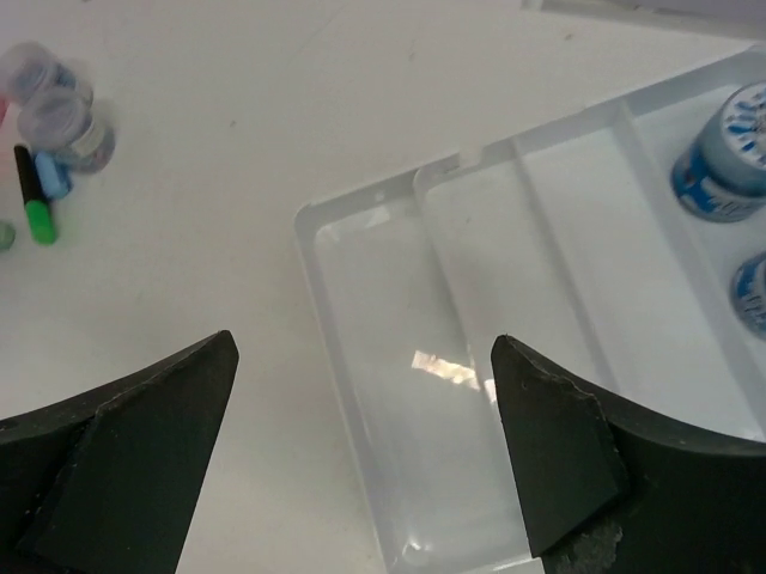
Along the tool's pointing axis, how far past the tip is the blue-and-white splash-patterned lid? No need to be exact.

roughly 18 cm

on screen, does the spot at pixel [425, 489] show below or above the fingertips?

below

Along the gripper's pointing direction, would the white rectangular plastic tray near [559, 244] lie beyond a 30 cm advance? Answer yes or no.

no

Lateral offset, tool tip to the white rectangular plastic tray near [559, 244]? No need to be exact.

right 13 cm

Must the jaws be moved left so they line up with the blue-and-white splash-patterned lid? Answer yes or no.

no

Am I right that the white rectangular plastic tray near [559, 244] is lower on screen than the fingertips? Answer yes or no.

no

